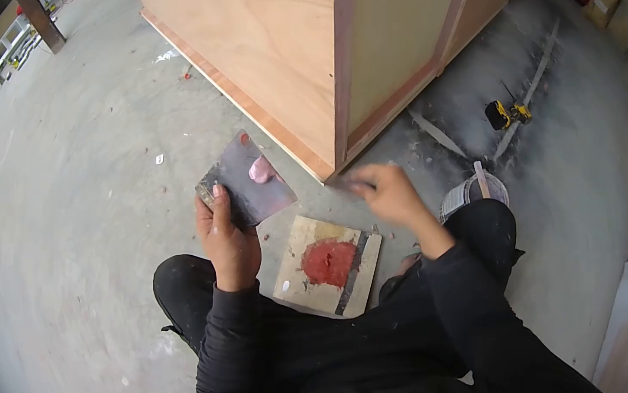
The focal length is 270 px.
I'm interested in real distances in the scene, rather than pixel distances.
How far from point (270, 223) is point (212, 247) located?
1.867ft

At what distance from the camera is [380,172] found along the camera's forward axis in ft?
1.29

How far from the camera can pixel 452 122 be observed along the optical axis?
0.95 metres

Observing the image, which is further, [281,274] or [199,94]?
[199,94]

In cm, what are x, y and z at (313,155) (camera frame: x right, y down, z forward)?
(-0.1, -12.9, 83.4)

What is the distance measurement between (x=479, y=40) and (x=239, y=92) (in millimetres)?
1283

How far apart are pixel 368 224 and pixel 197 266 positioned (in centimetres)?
57.3

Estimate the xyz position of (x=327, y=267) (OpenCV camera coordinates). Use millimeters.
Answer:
(39, 220, 807)

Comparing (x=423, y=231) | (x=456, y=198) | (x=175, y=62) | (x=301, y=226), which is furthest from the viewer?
(x=175, y=62)

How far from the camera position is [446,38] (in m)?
0.72

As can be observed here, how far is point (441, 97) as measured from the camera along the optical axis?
985 millimetres

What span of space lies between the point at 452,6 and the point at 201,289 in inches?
39.41

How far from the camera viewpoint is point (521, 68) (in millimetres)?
998

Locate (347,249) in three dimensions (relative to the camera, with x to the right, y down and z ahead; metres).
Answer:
(0.102, 0.167, 0.819)

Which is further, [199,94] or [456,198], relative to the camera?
[199,94]

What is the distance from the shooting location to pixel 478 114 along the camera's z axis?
3.118ft

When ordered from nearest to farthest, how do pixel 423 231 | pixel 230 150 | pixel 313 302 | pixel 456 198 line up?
pixel 230 150, pixel 423 231, pixel 456 198, pixel 313 302

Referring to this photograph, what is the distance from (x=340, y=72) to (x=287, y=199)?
254mm

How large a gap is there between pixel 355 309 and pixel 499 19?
187.7 cm

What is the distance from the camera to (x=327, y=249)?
2.698 feet

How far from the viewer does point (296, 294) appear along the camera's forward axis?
0.78m

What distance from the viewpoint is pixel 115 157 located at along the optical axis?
3.301 feet

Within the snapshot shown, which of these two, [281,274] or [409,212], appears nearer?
[409,212]
